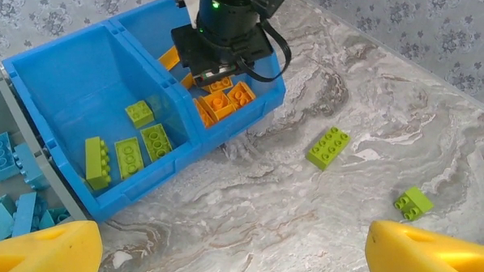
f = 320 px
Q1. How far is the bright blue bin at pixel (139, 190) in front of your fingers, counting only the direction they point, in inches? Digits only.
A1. 9.5

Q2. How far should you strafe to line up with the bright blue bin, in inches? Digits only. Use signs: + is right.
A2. -4.4

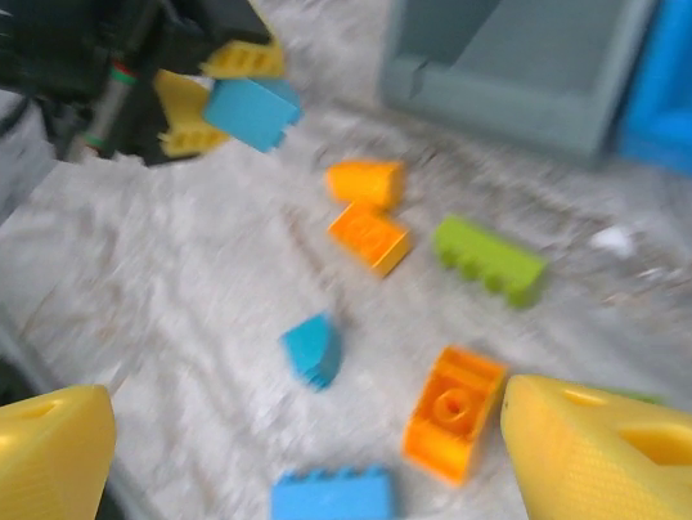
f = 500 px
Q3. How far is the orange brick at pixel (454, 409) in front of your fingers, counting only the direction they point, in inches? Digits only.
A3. 4.4

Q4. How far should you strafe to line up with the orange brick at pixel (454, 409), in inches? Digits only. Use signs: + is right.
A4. 3.0

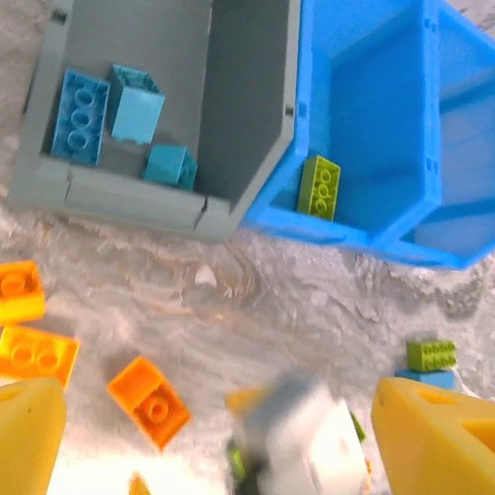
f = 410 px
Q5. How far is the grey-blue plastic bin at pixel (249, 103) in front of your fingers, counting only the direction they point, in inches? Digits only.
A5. 9.5

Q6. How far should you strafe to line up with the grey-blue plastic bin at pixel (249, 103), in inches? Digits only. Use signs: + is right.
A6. 0.9

